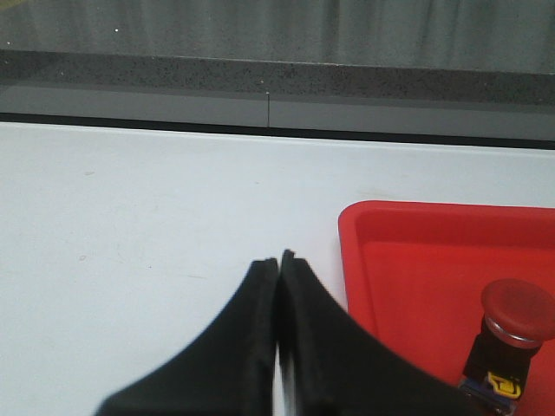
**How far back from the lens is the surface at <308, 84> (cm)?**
50.7 centimeters

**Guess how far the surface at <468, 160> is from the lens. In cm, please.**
50.9 centimeters

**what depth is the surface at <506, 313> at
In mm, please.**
211 millimeters

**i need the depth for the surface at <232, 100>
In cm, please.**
53.3 centimeters

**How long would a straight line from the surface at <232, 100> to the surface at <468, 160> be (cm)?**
29.5 centimeters

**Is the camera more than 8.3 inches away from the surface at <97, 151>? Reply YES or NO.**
YES

